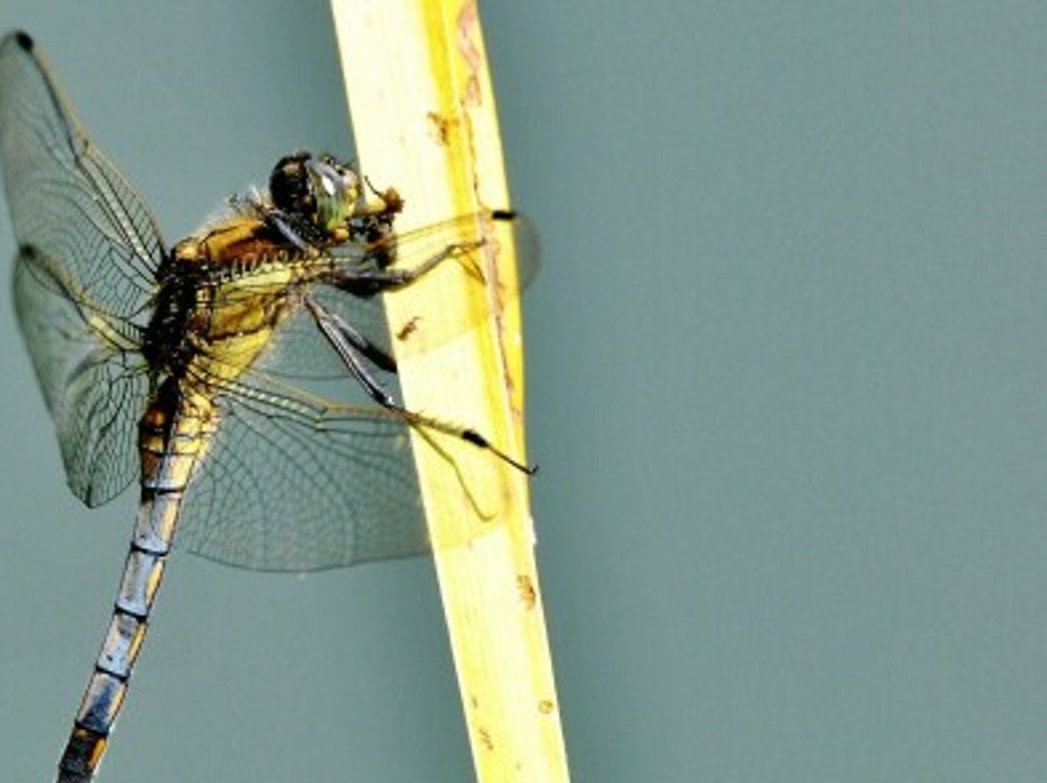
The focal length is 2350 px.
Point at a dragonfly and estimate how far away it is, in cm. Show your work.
Position in the image: (209, 368)
Endpoints: (33, 41), (257, 568)
Apparent span = sqrt((257 - 33)^2 + (568 - 41)^2) = 573 px
Actual span: about 3.7 cm
Distance = focal length * actual span / apparent span = 2350 * 3.7 / 573 = 15.2 cm
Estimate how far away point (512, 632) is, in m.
0.133
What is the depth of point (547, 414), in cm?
16.3
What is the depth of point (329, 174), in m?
0.146
